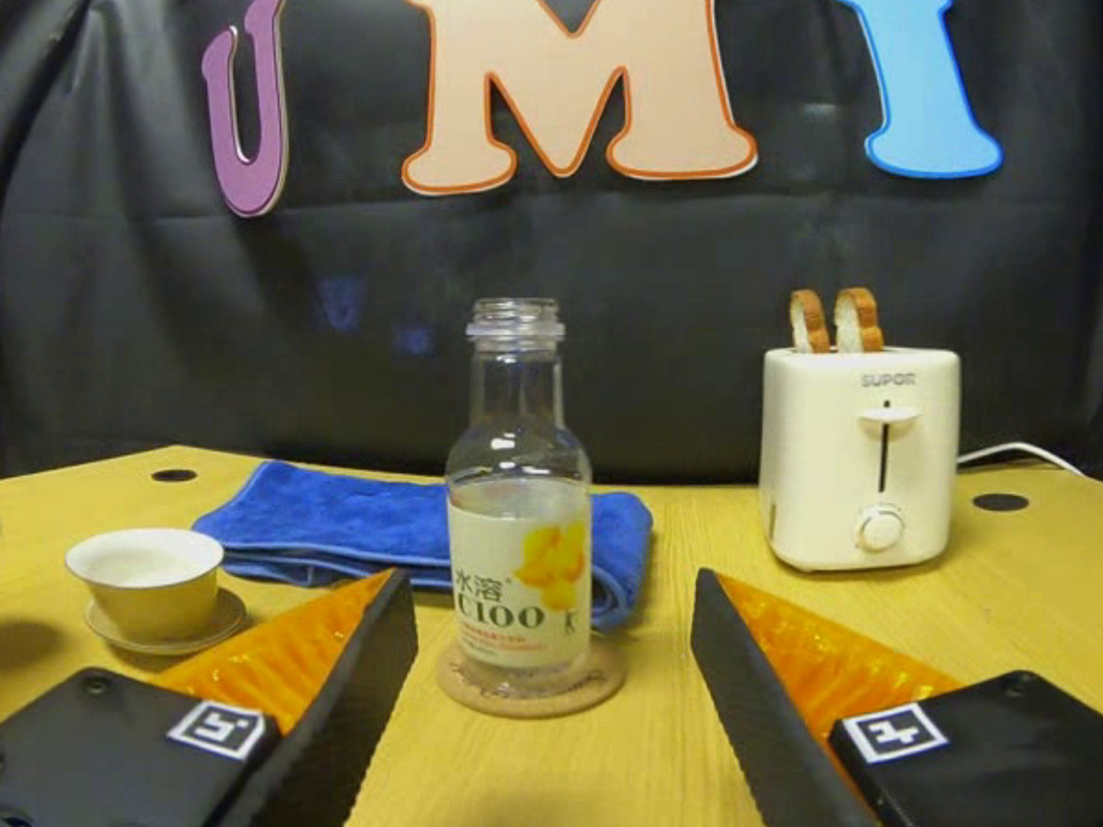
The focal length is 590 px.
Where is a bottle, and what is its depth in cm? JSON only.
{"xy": [515, 467], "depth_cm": 22.8}
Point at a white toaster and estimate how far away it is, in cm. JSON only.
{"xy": [859, 407], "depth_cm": 33.4}
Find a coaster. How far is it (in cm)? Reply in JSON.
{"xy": [606, 666], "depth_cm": 25.7}
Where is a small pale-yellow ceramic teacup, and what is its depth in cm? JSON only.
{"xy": [145, 568], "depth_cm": 22.9}
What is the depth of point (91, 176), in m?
0.758
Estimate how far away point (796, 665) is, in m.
0.097
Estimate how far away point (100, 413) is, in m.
0.781
